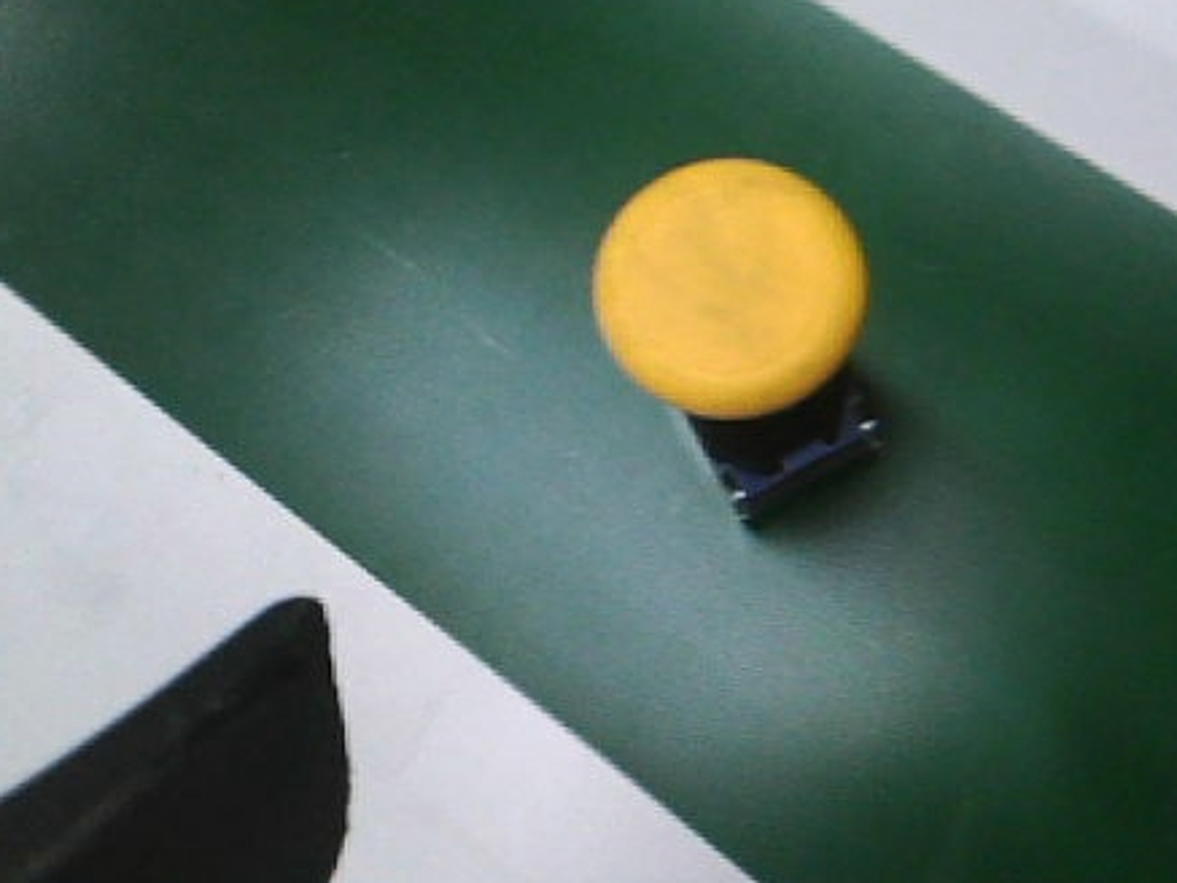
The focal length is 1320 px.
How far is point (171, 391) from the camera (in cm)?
25.6
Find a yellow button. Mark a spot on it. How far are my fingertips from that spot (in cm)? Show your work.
Where the fingertips would meet: at (809, 685), depth ≈ 11.7 cm
Yellow button: at (733, 270), depth ≈ 17.0 cm
Ahead = object depth - fingertip depth = 17.0 - 11.7 = 5.3 cm
Right of the fingertips ≈ -0.8 cm
Down from the fingertips ≈ -3.8 cm
Distance = sqrt(ahead^2 + right^2 + down^2) = sqrt(5.3^2 + (-0.8)^2 + (-3.8)^2) = 6.6 cm
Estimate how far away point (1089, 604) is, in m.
0.24
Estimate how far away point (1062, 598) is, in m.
0.24
